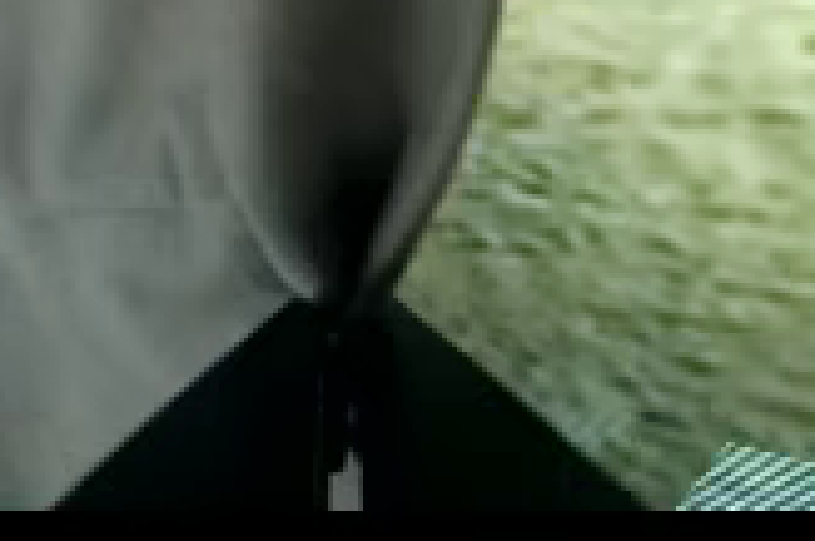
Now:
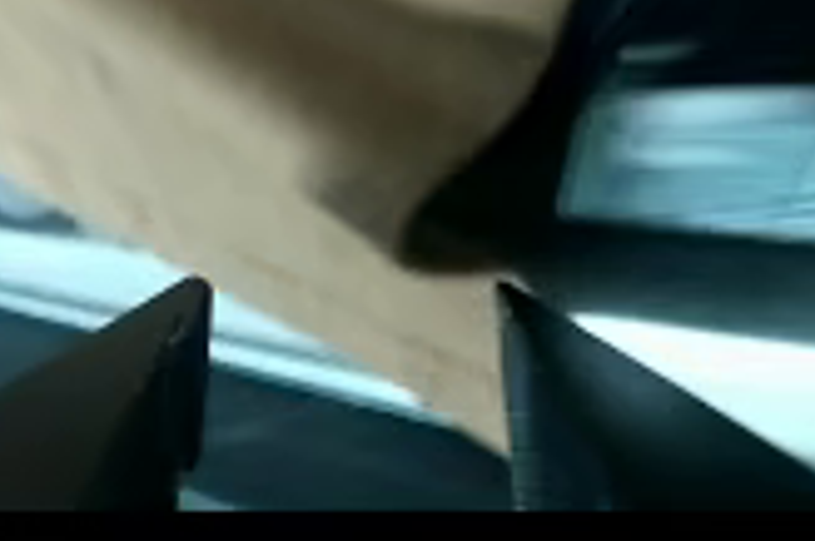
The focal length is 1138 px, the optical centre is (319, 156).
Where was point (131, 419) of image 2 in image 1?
on the gripper
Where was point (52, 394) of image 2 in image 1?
on the gripper
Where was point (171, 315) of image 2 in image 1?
on the gripper
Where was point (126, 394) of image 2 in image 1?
on the gripper
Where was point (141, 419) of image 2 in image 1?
on the gripper
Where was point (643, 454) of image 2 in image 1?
on the gripper
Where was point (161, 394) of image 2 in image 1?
on the gripper
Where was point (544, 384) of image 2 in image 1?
on the gripper
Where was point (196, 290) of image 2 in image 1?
on the gripper
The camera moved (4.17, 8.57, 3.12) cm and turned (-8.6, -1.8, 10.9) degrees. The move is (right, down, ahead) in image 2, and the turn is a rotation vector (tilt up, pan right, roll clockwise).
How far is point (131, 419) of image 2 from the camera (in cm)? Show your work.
Match in image 1: it moves with the camera, so can't triangulate
Depth ≈ 12.6 cm
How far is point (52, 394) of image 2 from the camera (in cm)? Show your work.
Match in image 1: it moves with the camera, so can't triangulate
Depth ≈ 12.1 cm
